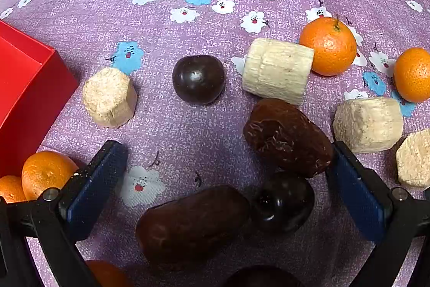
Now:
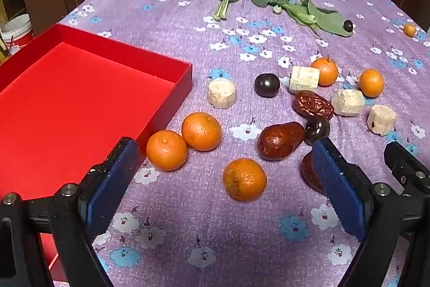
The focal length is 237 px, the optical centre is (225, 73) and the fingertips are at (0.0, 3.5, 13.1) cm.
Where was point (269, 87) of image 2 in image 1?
[201, 85]
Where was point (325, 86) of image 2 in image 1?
[328, 76]
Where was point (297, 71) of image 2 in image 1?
[259, 54]
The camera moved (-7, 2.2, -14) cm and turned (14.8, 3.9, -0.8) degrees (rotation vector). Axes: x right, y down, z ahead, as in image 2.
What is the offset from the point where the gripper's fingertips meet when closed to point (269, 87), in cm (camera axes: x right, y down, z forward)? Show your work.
In image 1: (201, 85)
Lens distortion: small
Corrected for the turn = (201, 85) rotated by (-14.8, -3.9, 0.8) degrees = (182, 149)
Disparity in x = 182 - 269 = -87 px
Pixels from centre = 182 - 225 = -43 px
Depth = (focal length * move right - pixels from centre * move ahead) / disparity = (237 * (-7) - (-43) * (-14)) / (-87) = (-1659 - 602) / (-87) = -2261 / (-87) = 26.0 cm
Right of the camera = (x - centre x) * depth / focal length = (269 - 225) * 26.0 / 237 = 4.8 cm
Down from the camera = (y - centre y) * depth / focal length = (87 - 73) * 26.0 / 237 = 1.5 cm
Offset = (right, down, depth) - fingertips = (4.8, 1.5, 26.0) - (0.0, 3.5, 13.1) = (4.8, -2.0, 12.9) cm
Between the fingers? no
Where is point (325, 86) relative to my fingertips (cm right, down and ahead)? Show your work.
In image 1: (328, 76)
Lens distortion: small
Corrected for the turn = (328, 76) rotated by (-14.8, -3.9, 0.8) degrees = (312, 139)
Disparity in y = 139 - 86 = 53 px
Pixels from centre = 139 - 73 = 66 px
Depth = (focal length * move down - pixels from centre * move ahead) / disparity = (237 * 2.2 - 66 * (-14)) / 53 = (521.4 - (-924)) / 53 = 1445.4 / 53 = 27.3 cm
Right of the camera ≈ 12.2 cm
Down from the camera ≈ 1.6 cm
Offset = (right, down, depth) - fingertips = (12.2, 1.6, 27.3) - (0.0, 3.5, 13.1) = (12.2, -1.9, 14.2) cm
Between the fingers? no
